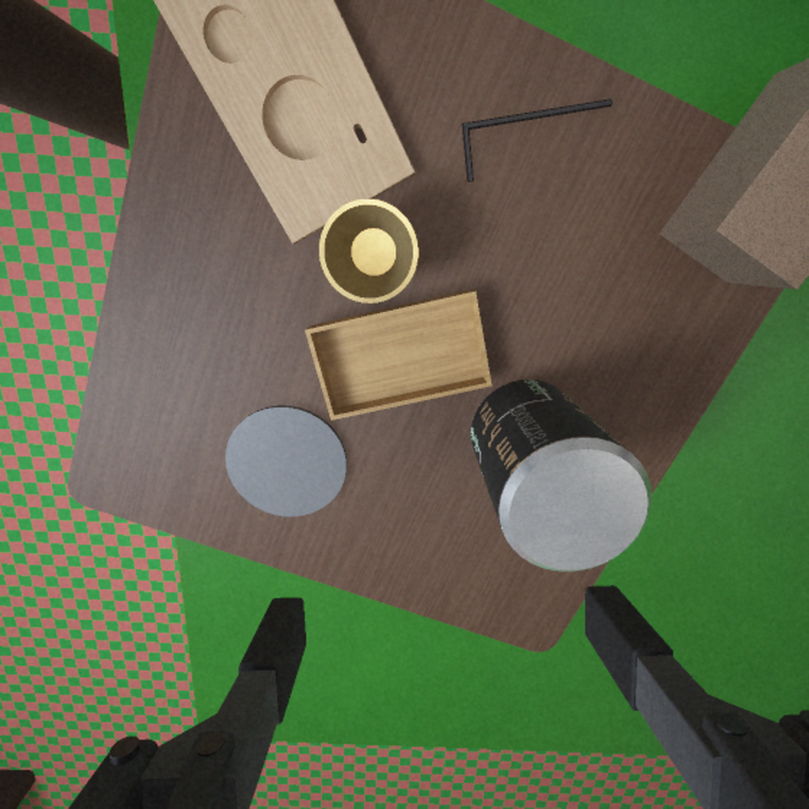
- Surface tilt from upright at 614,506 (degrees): 90
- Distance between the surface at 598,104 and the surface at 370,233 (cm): 14.7
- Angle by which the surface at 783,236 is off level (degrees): 0
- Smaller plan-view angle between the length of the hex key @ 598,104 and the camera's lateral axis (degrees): 8
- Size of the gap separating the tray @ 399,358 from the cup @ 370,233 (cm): 1.5
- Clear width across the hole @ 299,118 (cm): 4.2
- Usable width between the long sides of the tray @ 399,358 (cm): 5.5
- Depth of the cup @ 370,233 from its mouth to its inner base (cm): 4.4
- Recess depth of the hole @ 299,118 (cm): 0.7
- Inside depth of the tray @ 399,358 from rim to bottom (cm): 1.5
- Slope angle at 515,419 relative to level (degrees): 90
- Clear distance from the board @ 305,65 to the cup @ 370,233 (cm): 0.9
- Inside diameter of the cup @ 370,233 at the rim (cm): 4.7
